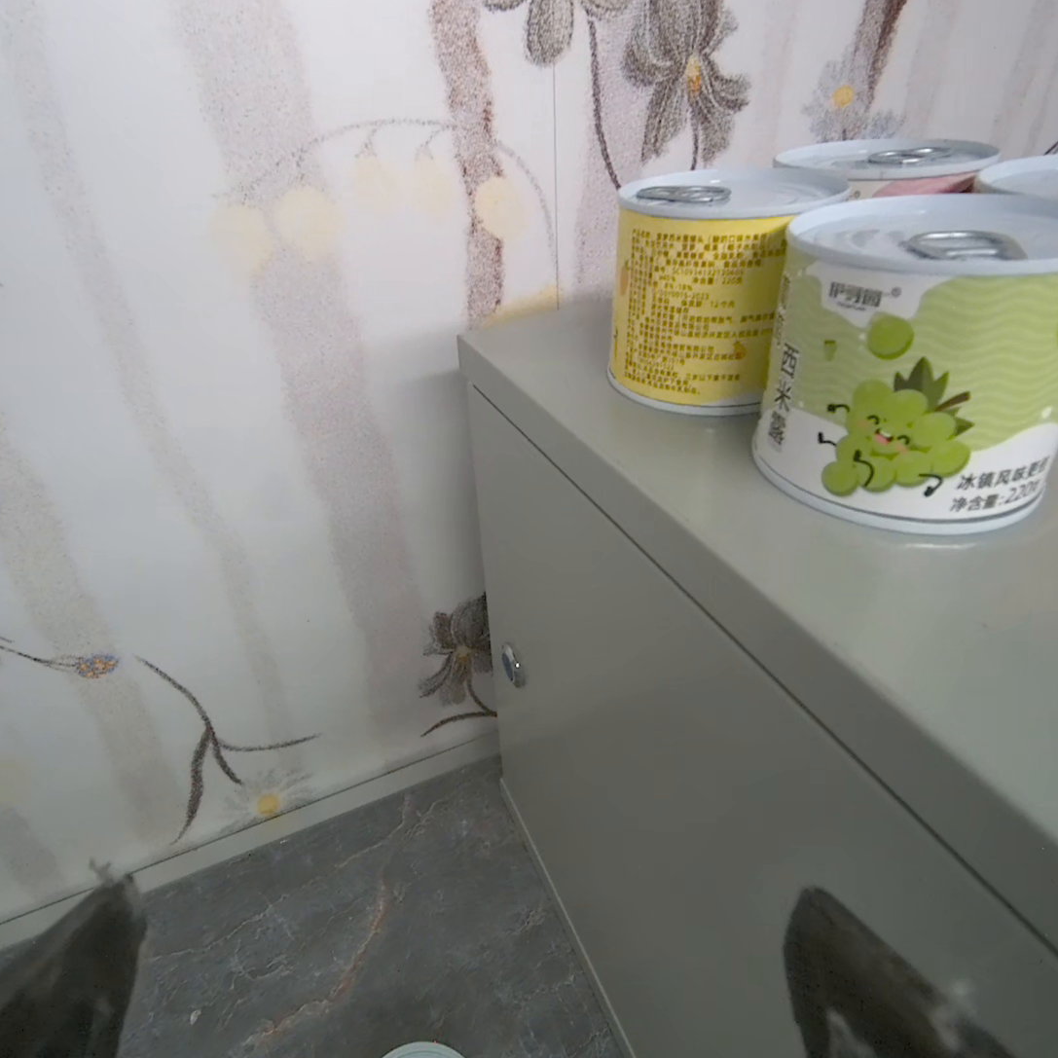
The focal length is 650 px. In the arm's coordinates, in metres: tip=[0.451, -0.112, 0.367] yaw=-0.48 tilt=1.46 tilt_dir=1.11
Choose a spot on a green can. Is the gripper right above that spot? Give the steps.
Green can: pixel (952, 303)
Spot straight below the gripper: (458, 953)
Error right in the picture ≈ 0.114 m
Error up in the picture ≈ 0.093 m
Picture right, in the arm's axes = (cos(yaw), sin(yaw)) = (cos(-0.48), sin(-0.48)) = (0.887, -0.462)
Picture up, in the arm's axes = (-sin(yaw), cos(yaw)) = (0.462, 0.887)
Move = error right × picture right + error up × picture up = 0.114 × (0.887, -0.462) + 0.093 × (0.462, 0.887) = (0.144, 0.030) m
Target = tip + move = (0.451, -0.112) + (0.144, 0.030) = (0.595, -0.082) m
Length of the move = √(0.144² + 0.030²) = 0.147 m
Lined up (within 0.02 m)? 0.147 ≥ 0.02, so no
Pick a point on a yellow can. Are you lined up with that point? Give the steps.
Yellow can: pixel (699, 221)
Spot straight below the gripper: (458, 953)
Error right in the picture ≈ 0.082 m
Error up in the picture ≈ 0.167 m
Picture right, in the arm's axes = (cos(yaw), sin(yaw)) = (cos(-0.48), sin(-0.48)) = (0.887, -0.462)
Picture up, in the arm's axes = (-sin(yaw), cos(yaw)) = (0.462, 0.887)
Move = error right × picture right + error up × picture up = 0.082 × (0.887, -0.462) + 0.167 × (0.462, 0.887) = (0.150, 0.110) m
Target = tip + move = (0.451, -0.112) + (0.150, 0.110) = (0.601, -0.002) m
Length of the move = √(0.150² + 0.110²) = 0.186 m
Lined up (within 0.02 m)? 0.186 ≥ 0.02, so no
